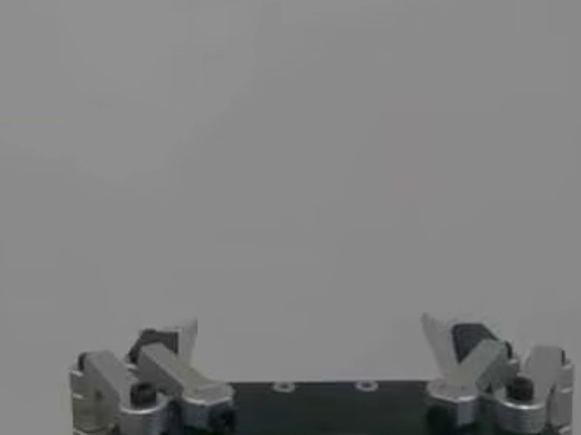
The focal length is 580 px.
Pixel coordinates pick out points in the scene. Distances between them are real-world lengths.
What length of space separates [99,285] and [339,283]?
0.659 feet

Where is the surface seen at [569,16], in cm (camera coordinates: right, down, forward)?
(18.5, -13.3, 37.5)

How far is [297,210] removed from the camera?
0.444 metres

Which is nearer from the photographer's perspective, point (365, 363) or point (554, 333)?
point (554, 333)

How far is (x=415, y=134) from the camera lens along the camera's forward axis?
0.412 metres

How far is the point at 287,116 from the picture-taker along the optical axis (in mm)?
439

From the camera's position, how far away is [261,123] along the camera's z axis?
0.445 meters

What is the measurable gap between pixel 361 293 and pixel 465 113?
0.150 metres

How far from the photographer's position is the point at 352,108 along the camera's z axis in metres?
0.426

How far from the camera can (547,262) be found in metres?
0.385

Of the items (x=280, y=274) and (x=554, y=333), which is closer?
(x=554, y=333)

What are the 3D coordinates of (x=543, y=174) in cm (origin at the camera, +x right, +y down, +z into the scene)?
(17.0, -2.9, 38.4)

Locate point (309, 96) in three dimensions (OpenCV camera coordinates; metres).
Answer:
(0.014, -0.092, 0.433)

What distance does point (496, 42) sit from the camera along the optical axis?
0.391 meters

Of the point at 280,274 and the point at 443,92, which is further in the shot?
the point at 280,274

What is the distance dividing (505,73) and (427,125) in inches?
2.46

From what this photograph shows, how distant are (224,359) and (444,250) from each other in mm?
195

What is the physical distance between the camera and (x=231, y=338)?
46.5 centimetres

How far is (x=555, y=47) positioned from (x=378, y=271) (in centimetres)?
19.5

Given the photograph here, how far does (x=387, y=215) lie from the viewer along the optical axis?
0.421m
